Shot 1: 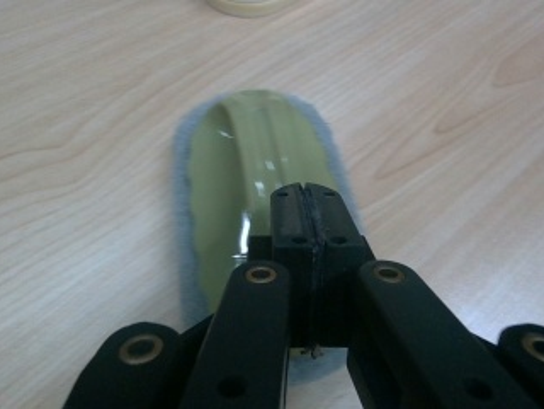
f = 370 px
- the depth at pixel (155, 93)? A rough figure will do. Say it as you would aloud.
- nine inches
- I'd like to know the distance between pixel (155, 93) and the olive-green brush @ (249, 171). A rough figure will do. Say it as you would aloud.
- four inches
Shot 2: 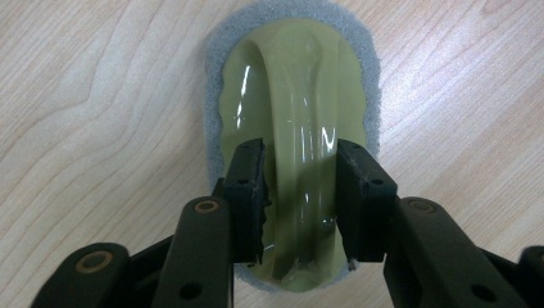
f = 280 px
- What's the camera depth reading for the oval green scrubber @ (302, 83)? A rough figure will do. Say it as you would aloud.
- four inches
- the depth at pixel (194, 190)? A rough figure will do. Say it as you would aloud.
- six inches
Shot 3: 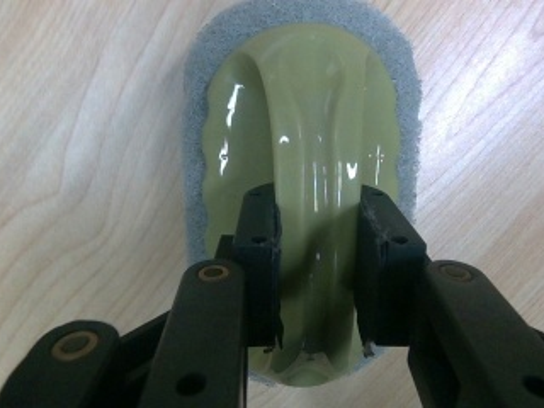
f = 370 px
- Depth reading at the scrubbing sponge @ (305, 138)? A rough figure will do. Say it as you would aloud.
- four inches
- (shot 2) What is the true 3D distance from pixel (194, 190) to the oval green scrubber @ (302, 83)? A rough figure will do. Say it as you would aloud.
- four inches
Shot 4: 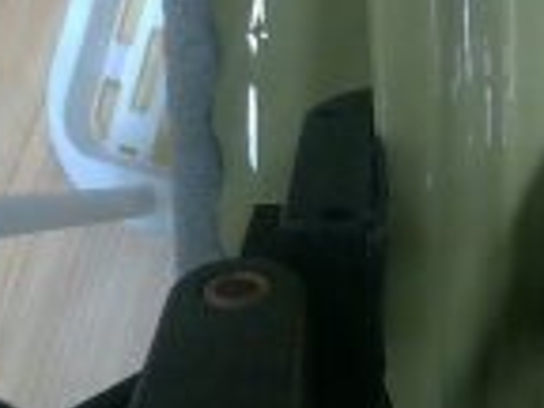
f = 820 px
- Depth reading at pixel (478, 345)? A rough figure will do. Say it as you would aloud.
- four inches
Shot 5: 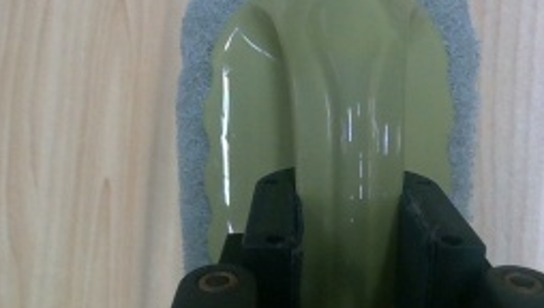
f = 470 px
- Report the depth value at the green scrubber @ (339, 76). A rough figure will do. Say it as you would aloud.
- four inches
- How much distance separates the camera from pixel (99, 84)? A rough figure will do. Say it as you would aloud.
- ten inches
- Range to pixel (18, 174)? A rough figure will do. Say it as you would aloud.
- eleven inches
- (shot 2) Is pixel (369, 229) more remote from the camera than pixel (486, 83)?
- nope
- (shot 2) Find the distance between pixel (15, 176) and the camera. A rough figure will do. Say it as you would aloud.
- six inches
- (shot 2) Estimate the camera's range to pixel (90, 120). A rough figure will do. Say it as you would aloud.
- six inches
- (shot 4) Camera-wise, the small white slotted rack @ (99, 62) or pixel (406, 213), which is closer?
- pixel (406, 213)
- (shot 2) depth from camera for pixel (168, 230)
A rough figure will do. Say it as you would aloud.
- six inches
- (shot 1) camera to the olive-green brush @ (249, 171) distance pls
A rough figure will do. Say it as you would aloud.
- six inches
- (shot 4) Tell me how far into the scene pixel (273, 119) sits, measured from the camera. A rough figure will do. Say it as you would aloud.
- five inches
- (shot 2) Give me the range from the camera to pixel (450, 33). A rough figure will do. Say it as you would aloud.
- six inches
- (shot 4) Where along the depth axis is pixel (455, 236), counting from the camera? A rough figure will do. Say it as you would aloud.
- four inches
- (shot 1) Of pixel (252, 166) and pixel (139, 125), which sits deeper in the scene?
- pixel (139, 125)
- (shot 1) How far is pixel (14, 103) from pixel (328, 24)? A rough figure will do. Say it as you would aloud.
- eight inches
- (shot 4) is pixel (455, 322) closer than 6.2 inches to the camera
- yep
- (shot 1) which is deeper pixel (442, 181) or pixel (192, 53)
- pixel (192, 53)
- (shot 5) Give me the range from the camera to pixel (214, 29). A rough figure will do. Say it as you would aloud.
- five inches
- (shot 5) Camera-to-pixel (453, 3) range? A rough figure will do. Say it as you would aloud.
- five inches
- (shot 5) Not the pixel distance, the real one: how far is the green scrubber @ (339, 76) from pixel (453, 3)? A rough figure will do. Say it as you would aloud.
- two inches
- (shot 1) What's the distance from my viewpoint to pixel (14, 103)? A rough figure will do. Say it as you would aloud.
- eight inches
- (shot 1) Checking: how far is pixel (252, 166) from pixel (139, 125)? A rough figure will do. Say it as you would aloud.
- four inches
